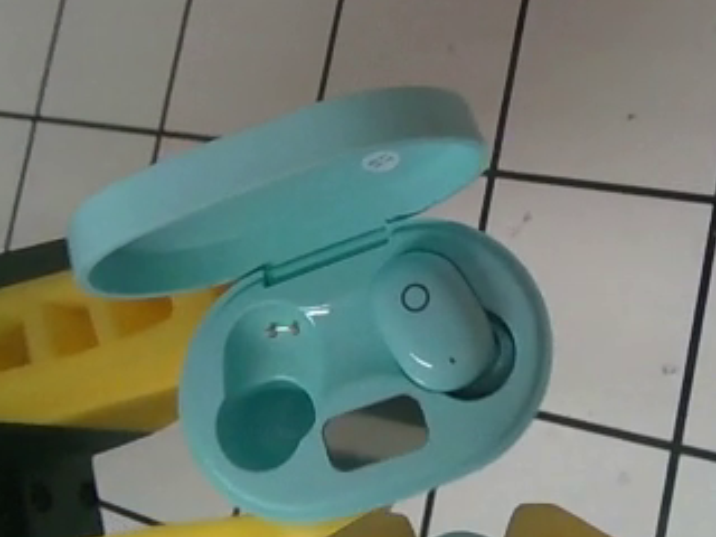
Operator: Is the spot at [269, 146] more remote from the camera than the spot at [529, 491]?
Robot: No.
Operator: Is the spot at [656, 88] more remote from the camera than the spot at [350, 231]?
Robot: Yes.
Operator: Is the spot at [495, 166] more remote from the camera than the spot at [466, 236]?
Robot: Yes.
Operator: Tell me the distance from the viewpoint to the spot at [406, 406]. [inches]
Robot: 5.1 in.
